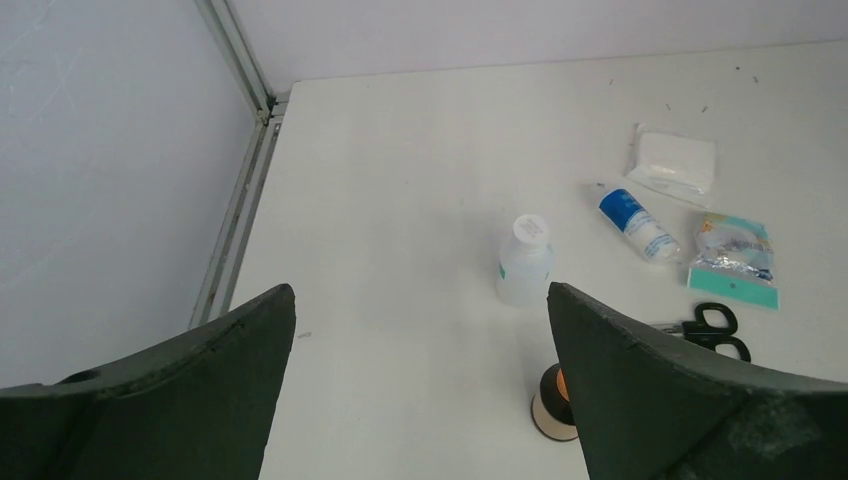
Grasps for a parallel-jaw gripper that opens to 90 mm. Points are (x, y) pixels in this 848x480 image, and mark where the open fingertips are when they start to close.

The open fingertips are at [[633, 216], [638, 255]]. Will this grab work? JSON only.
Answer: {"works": false, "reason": "too_narrow"}

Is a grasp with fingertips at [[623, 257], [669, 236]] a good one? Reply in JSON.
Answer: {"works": true}

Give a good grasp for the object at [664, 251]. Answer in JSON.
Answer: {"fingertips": [[598, 242], [673, 227]]}

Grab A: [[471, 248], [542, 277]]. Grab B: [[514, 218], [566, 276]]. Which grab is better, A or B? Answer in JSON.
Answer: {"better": "B", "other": "slips"}

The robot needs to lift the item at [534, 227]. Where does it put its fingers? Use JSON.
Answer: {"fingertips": [[507, 231], [552, 274]]}

